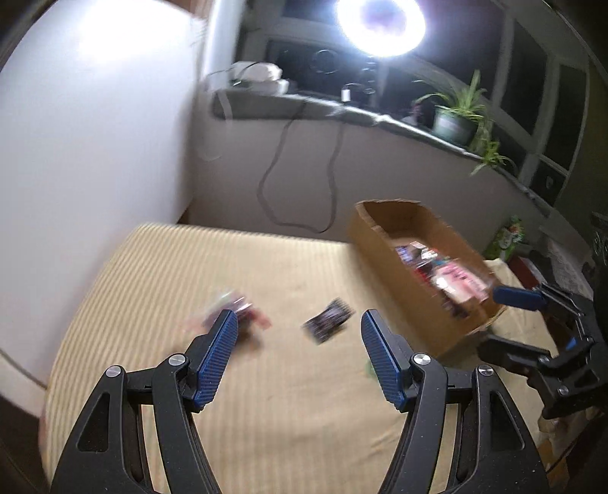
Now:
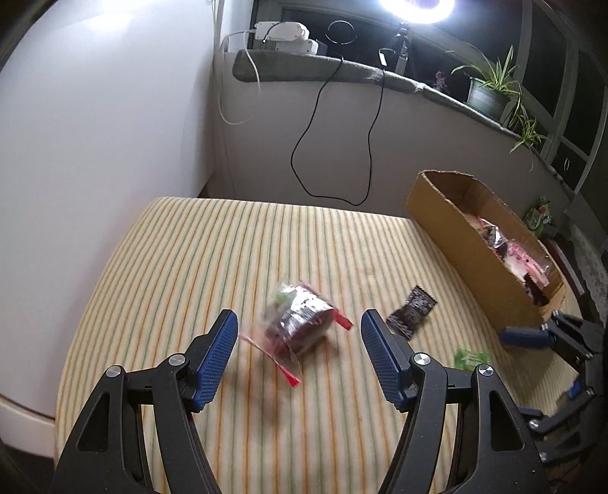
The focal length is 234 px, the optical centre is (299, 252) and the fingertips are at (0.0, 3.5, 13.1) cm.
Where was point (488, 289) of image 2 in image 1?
[411, 304]
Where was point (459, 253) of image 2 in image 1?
[388, 273]
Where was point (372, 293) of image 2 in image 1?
[294, 304]
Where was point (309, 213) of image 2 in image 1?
[256, 240]
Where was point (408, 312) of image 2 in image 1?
[322, 320]
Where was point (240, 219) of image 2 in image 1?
[201, 244]
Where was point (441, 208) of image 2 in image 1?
[371, 234]
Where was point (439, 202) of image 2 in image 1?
[367, 229]
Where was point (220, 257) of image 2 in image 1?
[184, 274]
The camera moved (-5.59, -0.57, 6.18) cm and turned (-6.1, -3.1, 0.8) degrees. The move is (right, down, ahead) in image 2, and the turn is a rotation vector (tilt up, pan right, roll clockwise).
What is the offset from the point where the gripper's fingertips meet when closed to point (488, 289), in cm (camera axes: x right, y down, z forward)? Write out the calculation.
Same point in image 1: (411, 304)
Lens distortion: too large to triangulate
Depth by eye ≈ 19.4 cm
Right of the camera ≈ 20.8 cm
Down from the camera ≈ 4.1 cm
Offset = (right, down, depth) − fingertips = (20.8, 4.1, 19.4) − (0.0, 3.5, 13.1) = (20.8, 0.6, 6.3) cm
Would closing now pinch that exact spot? no
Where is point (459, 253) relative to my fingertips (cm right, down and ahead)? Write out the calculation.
Same point in image 1: (388, 273)
Lens distortion: too large to triangulate
Depth by eye ≈ 23.1 cm
Right of the camera ≈ 19.1 cm
Down from the camera ≈ 0.2 cm
Offset = (right, down, depth) − fingertips = (19.1, 0.2, 23.1) − (0.0, 3.5, 13.1) = (19.1, -3.3, 10.0) cm
Would closing now pinch that exact spot? no
